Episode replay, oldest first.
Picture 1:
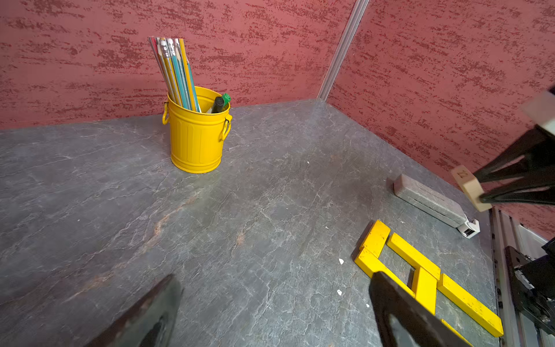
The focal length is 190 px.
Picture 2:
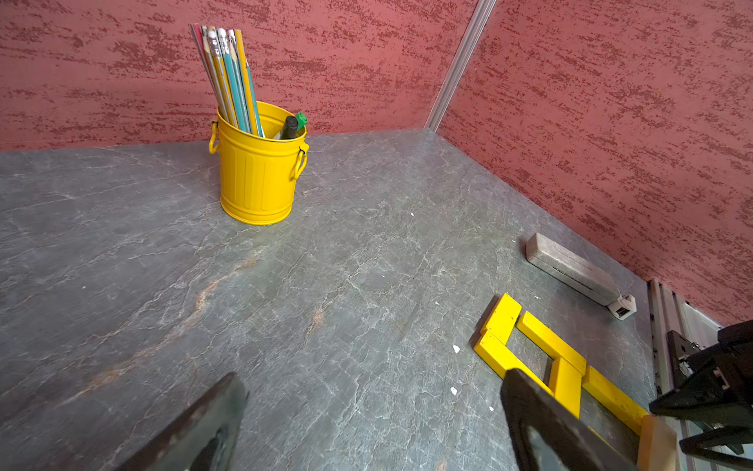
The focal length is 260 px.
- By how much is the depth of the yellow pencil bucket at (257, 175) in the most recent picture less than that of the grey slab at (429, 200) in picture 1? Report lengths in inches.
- 7.0 inches
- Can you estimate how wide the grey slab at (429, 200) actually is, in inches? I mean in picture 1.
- 2.5 inches
